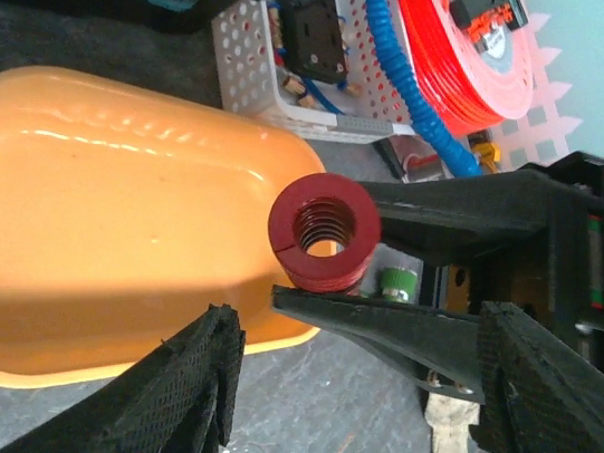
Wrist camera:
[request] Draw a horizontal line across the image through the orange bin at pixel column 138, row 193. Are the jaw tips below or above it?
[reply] below
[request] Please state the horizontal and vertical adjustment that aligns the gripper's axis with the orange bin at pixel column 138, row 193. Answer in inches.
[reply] 6.6 inches left / 2.6 inches down
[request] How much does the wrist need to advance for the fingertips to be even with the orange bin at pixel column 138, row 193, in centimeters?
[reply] approximately 21.2 centimeters
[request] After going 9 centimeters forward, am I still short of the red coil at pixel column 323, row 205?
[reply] no
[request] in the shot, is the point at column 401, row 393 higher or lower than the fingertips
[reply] lower
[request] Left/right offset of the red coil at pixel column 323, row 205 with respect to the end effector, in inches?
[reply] 0.5 inches left
